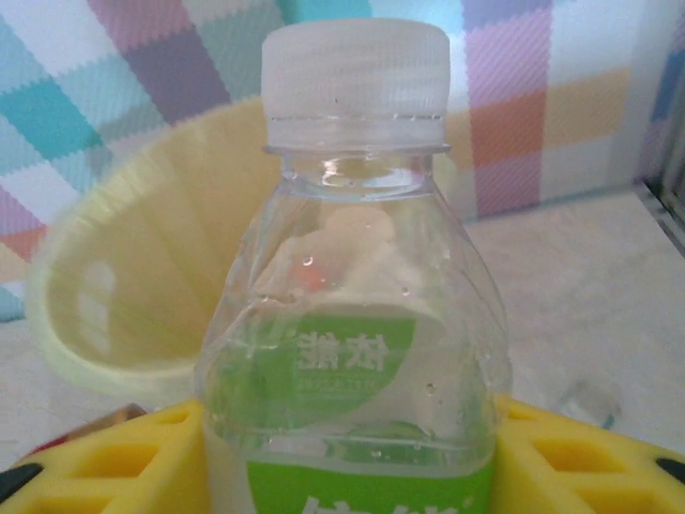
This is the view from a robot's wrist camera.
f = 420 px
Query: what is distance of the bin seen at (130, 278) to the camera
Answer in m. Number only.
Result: 0.354
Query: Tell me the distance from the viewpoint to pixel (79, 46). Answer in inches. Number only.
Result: 17.1
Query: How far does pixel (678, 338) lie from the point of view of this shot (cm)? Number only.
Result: 42.5
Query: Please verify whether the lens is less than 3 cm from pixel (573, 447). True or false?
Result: false
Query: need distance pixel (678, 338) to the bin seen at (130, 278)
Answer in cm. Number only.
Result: 53.2
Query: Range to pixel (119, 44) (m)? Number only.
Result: 0.433
